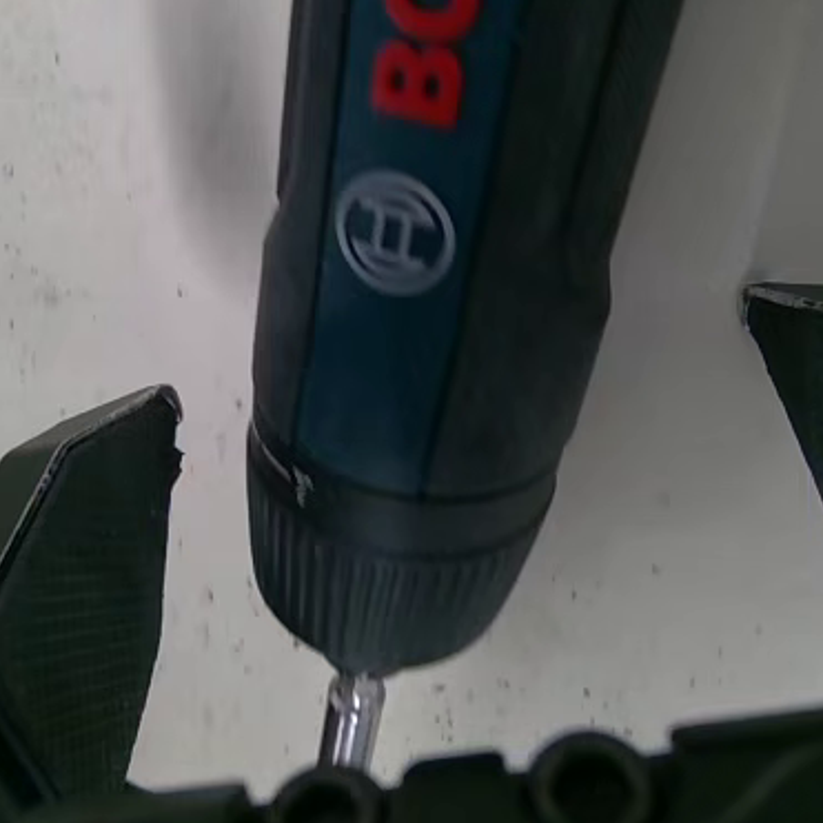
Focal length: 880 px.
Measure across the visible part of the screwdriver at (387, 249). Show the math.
Real size ≈ 3.3 cm
Edges: (267, 236), (609, 273)
Size in the image = √((609 − 267)² + (273 − 236)²) = 344 px
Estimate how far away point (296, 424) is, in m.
0.089
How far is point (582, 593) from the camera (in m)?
0.122
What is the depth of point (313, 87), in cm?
7.3
